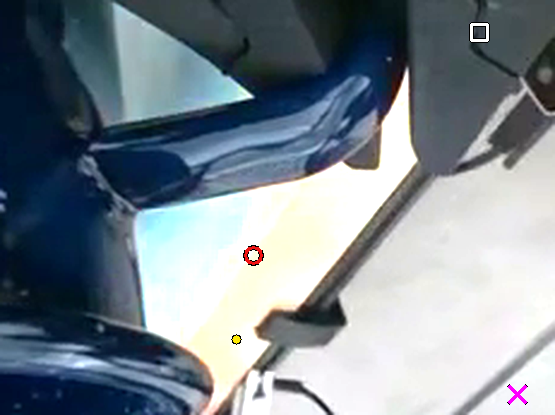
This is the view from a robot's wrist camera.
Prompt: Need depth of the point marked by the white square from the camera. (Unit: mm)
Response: The depth at the point marked by the white square is 67 mm.

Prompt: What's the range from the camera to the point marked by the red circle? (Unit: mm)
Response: The camera is separated from the point marked by the red circle by 476 mm.

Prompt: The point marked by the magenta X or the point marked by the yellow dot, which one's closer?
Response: When the point marked by the yellow dot and the point marked by the magenta X are compared by distance to the camera, the closer is the point marked by the yellow dot.

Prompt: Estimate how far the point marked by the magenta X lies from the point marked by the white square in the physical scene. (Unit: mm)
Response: The actual distance between the point marked by the white square and the point marked by the magenta X is close to 3062 mm.

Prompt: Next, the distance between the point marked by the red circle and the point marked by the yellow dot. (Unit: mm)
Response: The distance from the point marked by the red circle to the point marked by the yellow dot is 87 mm.

